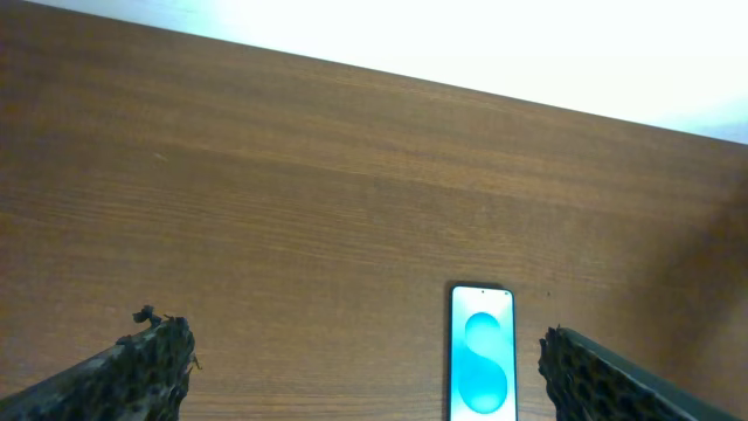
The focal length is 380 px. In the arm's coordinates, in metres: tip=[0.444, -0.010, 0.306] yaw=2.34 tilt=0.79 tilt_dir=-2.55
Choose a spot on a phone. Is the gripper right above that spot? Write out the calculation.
Phone: at (482, 399)
Where the gripper would land: (317, 339)
Gap right in the image: about 0.177 m
Gap up in the image: about -0.060 m
Image right, in the arm's axes = (cos(yaw), sin(yaw)) = (cos(2.34), sin(2.34)) = (-0.696, 0.718)
Image up, in the arm's axes = (-sin(yaw), cos(yaw)) = (-0.718, -0.696)
Move = gap right * image right + gap up * image up = 0.177 * (-0.696, 0.718) + (-0.060) * (-0.718, -0.696) = (-0.080, 0.169) m
New position = tip + move = (0.444, -0.010) + (-0.080, 0.169) = (0.364, 0.159) m
Length of the move = sqrt((-0.080)^2 + 0.169^2) = 0.187 m
Lined up (within 0.02 m)? 0.187 >= 0.02, so no
